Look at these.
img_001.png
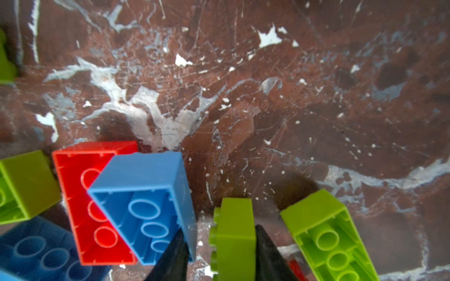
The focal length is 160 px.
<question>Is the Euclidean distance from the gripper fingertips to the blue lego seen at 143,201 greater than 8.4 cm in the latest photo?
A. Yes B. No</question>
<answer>B</answer>
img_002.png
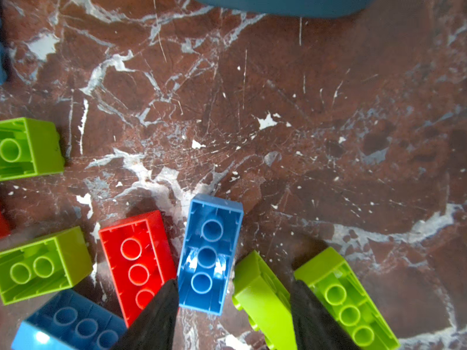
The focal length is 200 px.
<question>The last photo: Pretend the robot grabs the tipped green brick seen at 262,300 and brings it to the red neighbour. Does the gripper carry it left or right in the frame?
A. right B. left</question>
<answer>B</answer>
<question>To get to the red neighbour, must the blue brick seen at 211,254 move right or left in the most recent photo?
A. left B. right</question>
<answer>A</answer>
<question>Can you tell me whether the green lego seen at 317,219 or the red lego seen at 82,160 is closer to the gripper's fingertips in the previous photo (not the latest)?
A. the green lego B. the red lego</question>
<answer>A</answer>
